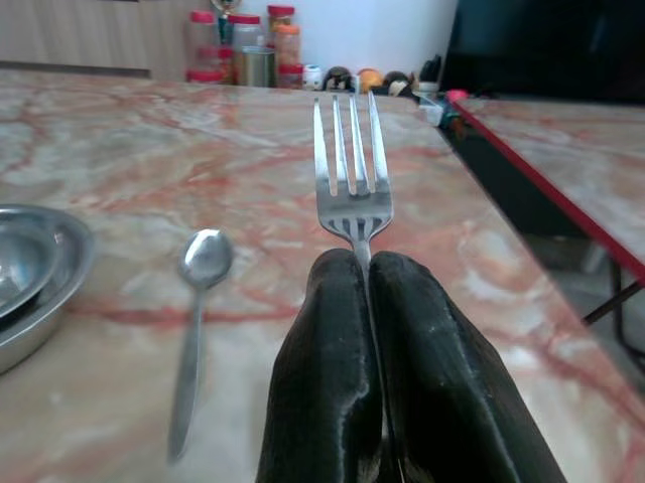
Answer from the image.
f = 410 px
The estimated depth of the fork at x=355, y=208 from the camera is 12.5 cm.
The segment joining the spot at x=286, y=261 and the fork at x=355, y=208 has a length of 21.8 cm.
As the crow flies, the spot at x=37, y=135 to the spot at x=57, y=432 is 49.1 cm.
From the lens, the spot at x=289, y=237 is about 36.8 cm away.
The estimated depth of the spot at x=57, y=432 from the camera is 20.2 cm.
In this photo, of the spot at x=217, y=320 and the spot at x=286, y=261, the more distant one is the spot at x=286, y=261.
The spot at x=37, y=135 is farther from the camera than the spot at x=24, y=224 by 26.7 cm.
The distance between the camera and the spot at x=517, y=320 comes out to 29.3 cm.
